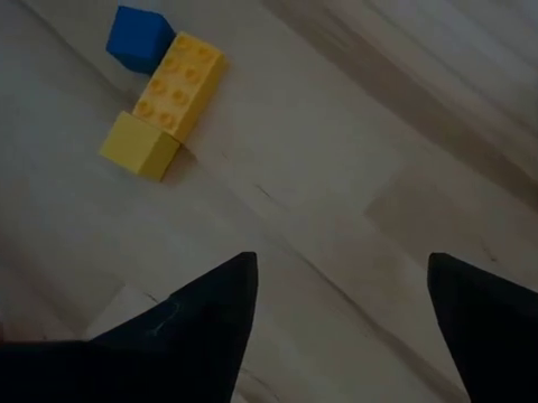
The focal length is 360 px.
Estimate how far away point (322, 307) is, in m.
0.234
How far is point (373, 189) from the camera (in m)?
0.240
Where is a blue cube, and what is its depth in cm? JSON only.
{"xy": [142, 34], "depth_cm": 22.3}
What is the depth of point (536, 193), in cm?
23.7
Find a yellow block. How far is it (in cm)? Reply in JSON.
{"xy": [182, 85], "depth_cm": 22.8}
